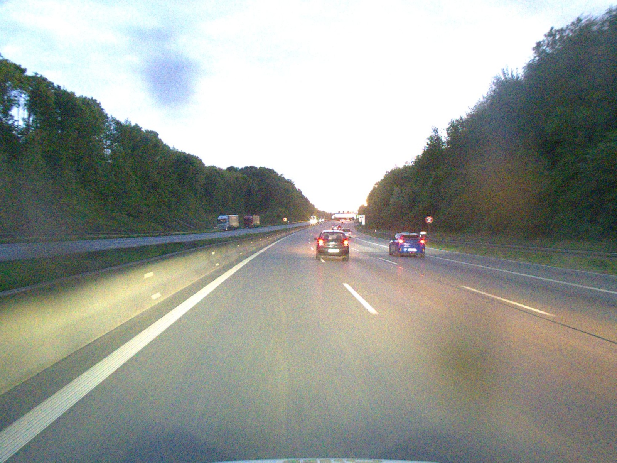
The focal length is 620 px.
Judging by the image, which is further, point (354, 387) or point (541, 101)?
point (541, 101)

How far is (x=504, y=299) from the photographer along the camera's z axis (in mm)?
14740

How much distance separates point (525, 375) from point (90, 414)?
4445mm

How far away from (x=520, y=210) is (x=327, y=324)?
59514 millimetres

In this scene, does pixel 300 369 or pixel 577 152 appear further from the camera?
pixel 577 152

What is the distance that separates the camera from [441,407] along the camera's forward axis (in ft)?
18.1

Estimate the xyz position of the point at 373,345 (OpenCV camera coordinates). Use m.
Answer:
(0.87, 1.47, 8.47)

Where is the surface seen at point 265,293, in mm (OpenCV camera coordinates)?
(-1039, 1406, 14894)

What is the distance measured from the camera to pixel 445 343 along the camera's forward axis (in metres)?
8.67

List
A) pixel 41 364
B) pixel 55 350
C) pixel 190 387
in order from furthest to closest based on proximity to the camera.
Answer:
pixel 55 350, pixel 41 364, pixel 190 387

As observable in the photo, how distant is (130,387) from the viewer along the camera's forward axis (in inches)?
236

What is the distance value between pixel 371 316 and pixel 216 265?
1216 centimetres

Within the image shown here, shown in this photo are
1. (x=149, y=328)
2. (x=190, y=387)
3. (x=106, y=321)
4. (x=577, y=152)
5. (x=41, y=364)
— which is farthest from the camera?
(x=577, y=152)

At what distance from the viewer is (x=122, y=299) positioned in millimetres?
10227

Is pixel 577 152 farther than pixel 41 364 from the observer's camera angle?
Yes

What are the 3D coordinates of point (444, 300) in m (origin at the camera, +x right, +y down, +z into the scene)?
(3.05, 1.48, 14.04)

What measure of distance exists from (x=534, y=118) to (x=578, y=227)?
27312 mm

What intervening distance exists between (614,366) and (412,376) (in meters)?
2.53

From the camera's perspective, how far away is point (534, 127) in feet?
232

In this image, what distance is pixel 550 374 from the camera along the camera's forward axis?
272 inches

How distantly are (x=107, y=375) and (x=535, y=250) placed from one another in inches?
1257

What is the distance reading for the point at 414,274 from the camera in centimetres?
2240

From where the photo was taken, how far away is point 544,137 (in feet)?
220
